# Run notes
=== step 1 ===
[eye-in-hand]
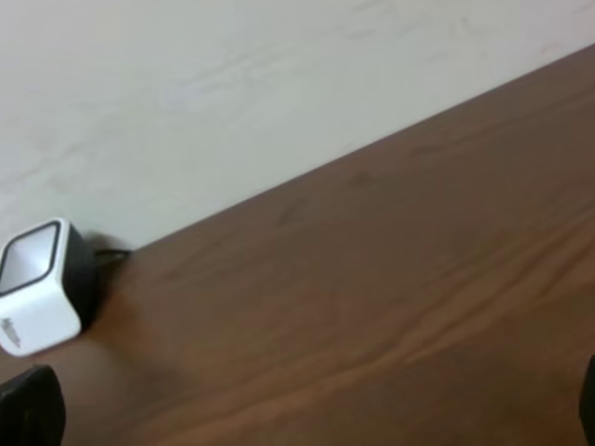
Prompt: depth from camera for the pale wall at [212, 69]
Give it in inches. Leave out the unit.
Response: 21.7

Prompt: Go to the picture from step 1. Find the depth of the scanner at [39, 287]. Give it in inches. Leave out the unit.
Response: 19.1

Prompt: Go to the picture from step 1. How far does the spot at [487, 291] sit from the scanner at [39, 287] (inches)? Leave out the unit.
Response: 15.7

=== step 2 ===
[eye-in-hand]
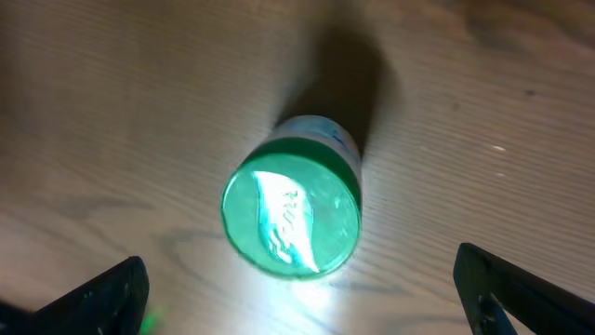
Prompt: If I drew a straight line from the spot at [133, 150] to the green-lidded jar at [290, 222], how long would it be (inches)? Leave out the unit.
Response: 6.9

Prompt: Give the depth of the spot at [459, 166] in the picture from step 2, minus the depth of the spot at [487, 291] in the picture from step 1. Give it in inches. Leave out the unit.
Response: -5.5

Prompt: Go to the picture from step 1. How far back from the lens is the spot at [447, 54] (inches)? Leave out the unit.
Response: 22.8

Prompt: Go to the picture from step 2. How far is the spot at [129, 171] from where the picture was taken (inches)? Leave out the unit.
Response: 10.0

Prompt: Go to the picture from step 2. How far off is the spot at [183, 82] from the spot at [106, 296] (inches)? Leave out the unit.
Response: 6.8

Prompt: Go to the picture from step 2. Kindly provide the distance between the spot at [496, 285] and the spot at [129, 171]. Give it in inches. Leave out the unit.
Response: 10.4

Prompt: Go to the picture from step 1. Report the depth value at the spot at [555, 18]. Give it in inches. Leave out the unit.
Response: 22.7

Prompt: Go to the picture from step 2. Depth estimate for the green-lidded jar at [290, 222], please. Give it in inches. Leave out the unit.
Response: 5.3

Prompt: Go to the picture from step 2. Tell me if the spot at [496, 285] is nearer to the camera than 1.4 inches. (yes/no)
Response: No.

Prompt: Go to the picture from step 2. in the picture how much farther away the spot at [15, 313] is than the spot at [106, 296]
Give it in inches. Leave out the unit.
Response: 11.0

